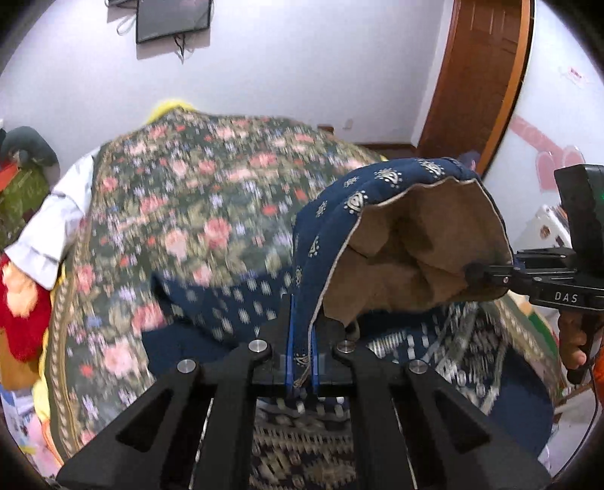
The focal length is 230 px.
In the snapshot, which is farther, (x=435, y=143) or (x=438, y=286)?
(x=435, y=143)

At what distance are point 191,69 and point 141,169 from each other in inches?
37.37

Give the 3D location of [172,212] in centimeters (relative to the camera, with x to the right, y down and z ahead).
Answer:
(-23.2, -5.5, 37.0)

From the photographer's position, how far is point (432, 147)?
6.002 ft

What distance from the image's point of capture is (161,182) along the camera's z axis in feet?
1.467

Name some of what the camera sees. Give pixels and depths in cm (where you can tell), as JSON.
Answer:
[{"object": "white cloth", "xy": [57, 226]}, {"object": "flowered bedspread", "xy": [181, 211], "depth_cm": 36.7}, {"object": "navy patterned garment", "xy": [339, 211]}, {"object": "brown wooden door", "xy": [486, 72]}, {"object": "white wall", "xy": [302, 82], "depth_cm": 125.1}]

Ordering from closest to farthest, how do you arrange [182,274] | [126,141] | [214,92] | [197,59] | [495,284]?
[495,284]
[182,274]
[126,141]
[197,59]
[214,92]

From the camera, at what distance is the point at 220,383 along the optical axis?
6.0cm

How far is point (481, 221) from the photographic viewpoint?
0.119m

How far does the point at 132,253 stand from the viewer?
0.308 metres

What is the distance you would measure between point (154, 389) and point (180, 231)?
31.9 centimetres

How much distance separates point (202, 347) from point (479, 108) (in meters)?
2.187

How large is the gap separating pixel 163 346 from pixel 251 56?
1.434 metres

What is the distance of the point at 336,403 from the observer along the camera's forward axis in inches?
7.73

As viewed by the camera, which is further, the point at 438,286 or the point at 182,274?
the point at 182,274

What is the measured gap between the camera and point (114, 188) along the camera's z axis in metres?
0.393

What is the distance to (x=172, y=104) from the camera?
1.013m

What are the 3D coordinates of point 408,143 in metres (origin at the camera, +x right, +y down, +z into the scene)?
(1.121, -1.047, 2.078)
